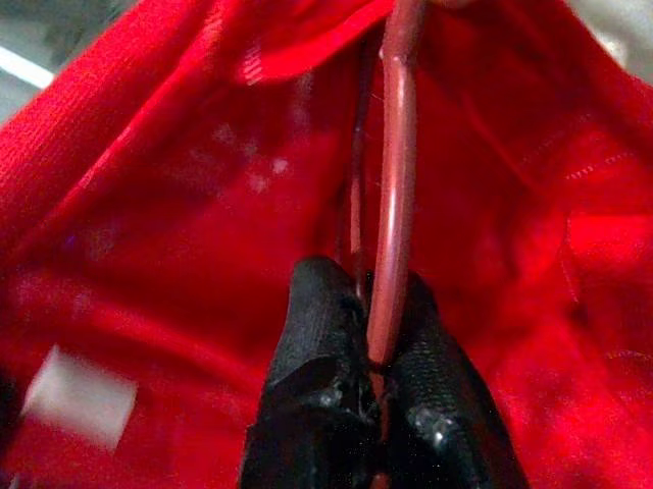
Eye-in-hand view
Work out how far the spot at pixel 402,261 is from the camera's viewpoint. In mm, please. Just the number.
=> 61
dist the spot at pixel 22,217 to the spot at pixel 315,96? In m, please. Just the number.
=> 0.074
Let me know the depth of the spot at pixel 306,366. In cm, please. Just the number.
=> 6.1
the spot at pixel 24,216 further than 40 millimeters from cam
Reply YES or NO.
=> YES
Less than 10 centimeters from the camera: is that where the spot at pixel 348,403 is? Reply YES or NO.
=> YES
